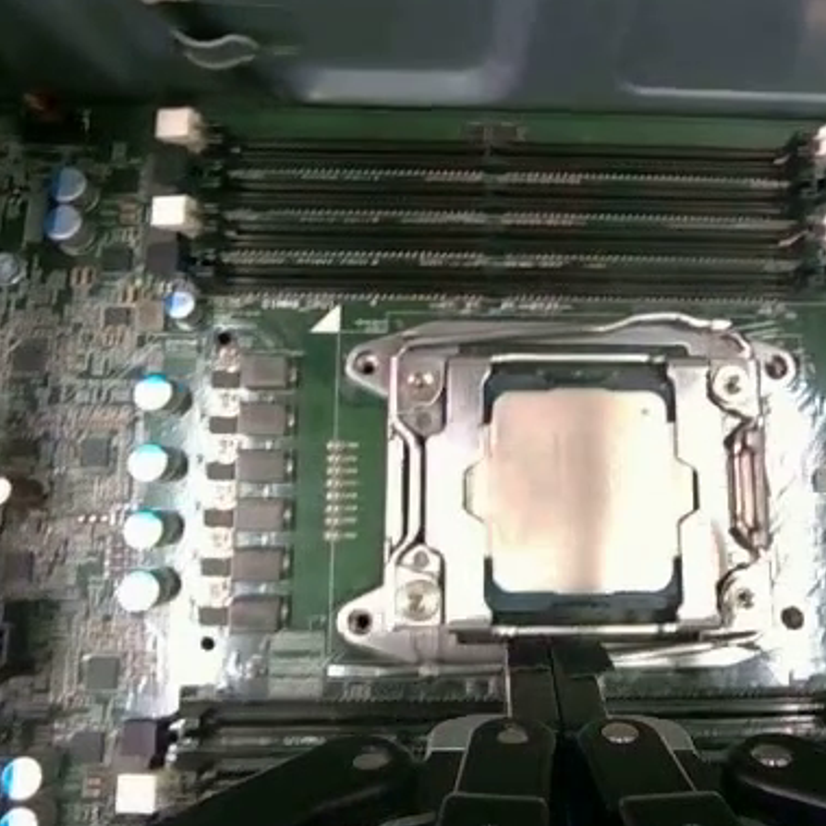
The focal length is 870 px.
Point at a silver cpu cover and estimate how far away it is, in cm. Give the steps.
Position in the image: (576, 489)
Edges: (389, 488), (766, 488)
Span in the image = 766 − 389 = 377 px
Actual span ≈ 8.3 cm
Distance = focal length × actual span / span in the image = 870 × 8.3 / 377 = 19.2 cm
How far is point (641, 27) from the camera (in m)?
0.179
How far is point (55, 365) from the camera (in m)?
0.192
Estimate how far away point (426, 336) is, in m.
0.195
